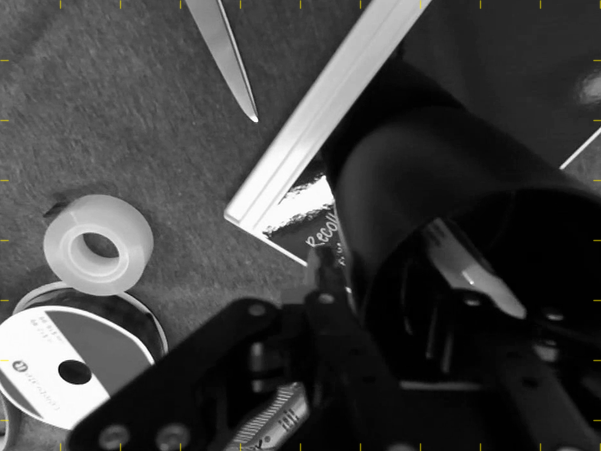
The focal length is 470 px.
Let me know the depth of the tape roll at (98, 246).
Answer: 10.3 inches from the camera.
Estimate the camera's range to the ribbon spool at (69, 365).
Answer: The camera is 11.1 inches from the ribbon spool at (69, 365).
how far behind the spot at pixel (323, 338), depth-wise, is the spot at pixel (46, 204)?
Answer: 6.3 inches more distance.
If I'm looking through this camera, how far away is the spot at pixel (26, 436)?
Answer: Its depth is about 13.7 inches.
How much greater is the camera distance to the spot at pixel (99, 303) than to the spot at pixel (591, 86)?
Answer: by 1.8 inches
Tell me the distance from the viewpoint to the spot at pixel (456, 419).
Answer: 3.5 inches from the camera.
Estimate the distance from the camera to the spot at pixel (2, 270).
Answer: Estimated at 11.1 inches.
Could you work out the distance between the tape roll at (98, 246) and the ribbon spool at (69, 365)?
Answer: About 3.2 inches apart.
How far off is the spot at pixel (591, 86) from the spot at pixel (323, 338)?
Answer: About 7.9 inches apart.
